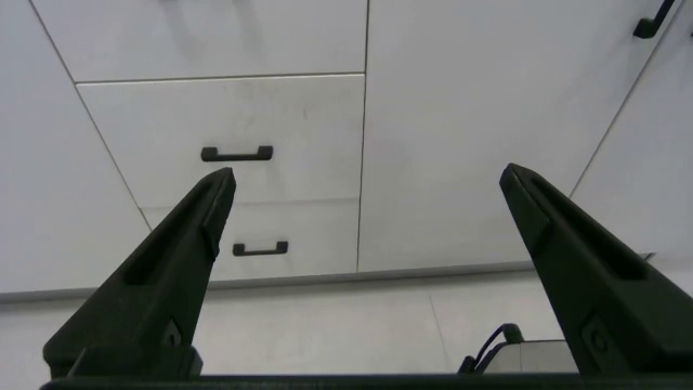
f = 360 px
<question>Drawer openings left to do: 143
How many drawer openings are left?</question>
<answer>There are 143 drawer openings left to do.</answer>
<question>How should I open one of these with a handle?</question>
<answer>Grip the handle and pull gently.</answer>
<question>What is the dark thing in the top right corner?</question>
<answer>A black cabinet handle.</answer>
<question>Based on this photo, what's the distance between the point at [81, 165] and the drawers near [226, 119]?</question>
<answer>242 millimeters.</answer>
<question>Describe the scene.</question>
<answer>A wall of plain white cabinet fronts with dark handles stands above a pale floor. Two black gripper fingers reach in from the left and right sides. Near the bottom edge there is a pale object with a black, curved cable-like part beside it.</answer>
